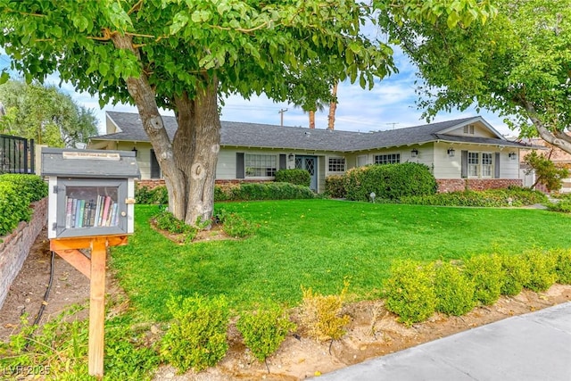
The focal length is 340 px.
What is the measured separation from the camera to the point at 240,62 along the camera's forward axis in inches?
189

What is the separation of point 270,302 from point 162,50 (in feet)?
13.2

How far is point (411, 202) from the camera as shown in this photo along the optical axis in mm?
13281

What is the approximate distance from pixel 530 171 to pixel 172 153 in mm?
19509

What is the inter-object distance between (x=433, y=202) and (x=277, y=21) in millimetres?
11413

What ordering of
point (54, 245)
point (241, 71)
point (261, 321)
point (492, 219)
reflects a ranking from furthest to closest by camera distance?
point (492, 219)
point (241, 71)
point (261, 321)
point (54, 245)

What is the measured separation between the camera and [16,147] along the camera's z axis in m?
8.41

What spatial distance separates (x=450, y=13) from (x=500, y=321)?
10.5ft

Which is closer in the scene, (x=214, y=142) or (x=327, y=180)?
(x=214, y=142)

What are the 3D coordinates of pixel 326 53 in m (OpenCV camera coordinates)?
(0.60, -2.00, 4.94)

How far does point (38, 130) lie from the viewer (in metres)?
23.8

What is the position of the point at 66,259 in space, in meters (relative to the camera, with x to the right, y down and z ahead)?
(-1.44, 0.45, 2.21)

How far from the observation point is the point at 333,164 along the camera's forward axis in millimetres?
18984

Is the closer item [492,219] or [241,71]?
[241,71]

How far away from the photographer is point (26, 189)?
532 cm

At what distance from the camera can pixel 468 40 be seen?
6.93 m

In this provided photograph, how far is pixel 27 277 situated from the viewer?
4289mm

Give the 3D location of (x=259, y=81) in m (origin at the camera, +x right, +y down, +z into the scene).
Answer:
(-0.40, -1.64, 5.07)

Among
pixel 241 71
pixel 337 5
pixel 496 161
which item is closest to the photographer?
pixel 337 5

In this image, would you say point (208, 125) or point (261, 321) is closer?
point (261, 321)

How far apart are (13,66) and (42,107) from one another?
916 inches

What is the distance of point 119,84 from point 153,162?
26.2 ft

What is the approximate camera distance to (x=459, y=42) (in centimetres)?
682
